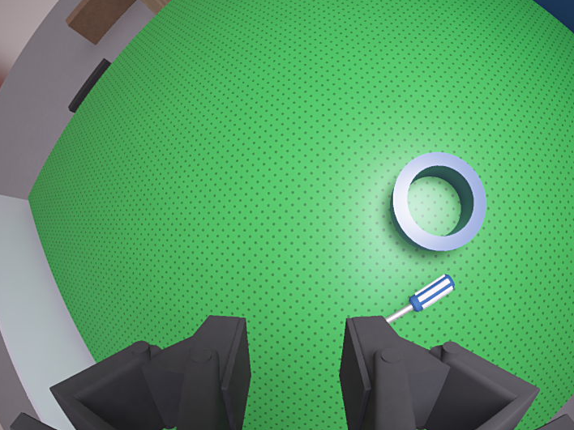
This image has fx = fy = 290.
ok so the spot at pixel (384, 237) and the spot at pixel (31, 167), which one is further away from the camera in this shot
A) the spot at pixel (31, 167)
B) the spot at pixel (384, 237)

A

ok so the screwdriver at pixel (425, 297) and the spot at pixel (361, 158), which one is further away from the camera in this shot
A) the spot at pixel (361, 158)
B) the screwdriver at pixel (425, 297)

A

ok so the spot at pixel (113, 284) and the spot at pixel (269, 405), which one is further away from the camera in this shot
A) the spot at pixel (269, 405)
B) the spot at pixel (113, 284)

B

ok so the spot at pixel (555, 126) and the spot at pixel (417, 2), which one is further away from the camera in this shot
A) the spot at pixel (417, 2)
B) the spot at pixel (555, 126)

A

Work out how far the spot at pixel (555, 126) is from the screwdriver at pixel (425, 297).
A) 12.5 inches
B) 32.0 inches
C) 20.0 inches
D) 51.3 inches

A

